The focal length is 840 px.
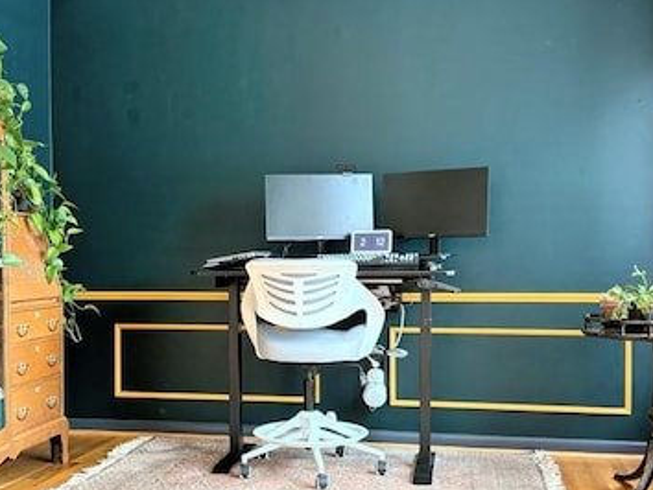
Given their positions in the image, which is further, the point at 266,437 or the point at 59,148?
the point at 59,148

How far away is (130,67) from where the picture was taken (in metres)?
4.79

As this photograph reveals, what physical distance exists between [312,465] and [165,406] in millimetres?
1182

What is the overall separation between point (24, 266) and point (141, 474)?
1072 millimetres

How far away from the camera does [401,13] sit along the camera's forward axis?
4.58 m

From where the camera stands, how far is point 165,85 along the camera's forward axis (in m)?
4.75

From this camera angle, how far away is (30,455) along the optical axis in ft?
13.3

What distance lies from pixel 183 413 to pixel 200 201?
1206 millimetres

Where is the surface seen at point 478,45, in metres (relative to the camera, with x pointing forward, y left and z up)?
(4.52, -0.78, 1.04)

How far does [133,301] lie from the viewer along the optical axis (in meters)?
4.72

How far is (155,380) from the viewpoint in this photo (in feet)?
15.4

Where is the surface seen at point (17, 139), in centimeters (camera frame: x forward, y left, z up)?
(353, 133, 46)

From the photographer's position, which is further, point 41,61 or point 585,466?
point 41,61

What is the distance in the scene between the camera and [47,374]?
3767 mm

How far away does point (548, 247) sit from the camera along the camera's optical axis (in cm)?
440

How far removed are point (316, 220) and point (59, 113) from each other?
5.64 ft

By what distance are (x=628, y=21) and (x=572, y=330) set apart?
1576 mm

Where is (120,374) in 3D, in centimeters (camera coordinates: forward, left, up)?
(471, 118, -75)

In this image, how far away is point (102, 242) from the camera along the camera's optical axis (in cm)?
477

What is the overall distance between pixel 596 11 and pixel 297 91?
1565mm
